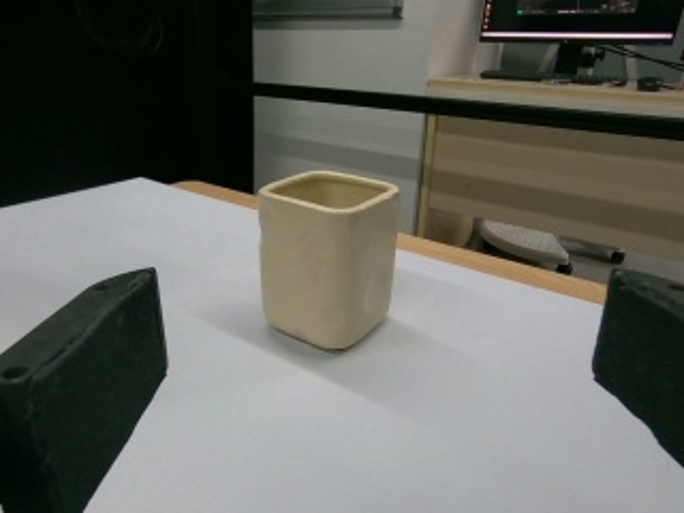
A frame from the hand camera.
I'm wondering how far the spot at pixel (428, 137) is from the spot at pixel (682, 50). Give it in meters. The straight-line distance between the spot at pixel (682, 50) and the spot at pixel (428, 137) is 0.81 meters.
At what distance from the camera does the spot at pixel (633, 43) appear (meters)? From the viewpoint of this photo, the spot at pixel (633, 43) is 1.48 meters away.
What's the camera's distance to the spot at pixel (682, 50) (meters)? By my estimate, the spot at pixel (682, 50) is 1.43 meters from the camera.
ok so the spot at pixel (439, 437) and the spot at pixel (428, 137), which one is further away from the camera in this shot In this photo, of the spot at pixel (439, 437) and the spot at pixel (428, 137), the more distant one is the spot at pixel (428, 137).
Along the viewing direction, how far away is the spot at pixel (676, 394) (meters)? Looking through the camera, the spot at pixel (676, 394) is about 0.07 meters away.
Compared with the spot at pixel (30, 208), is the spot at pixel (550, 240) farther from the camera? Yes.
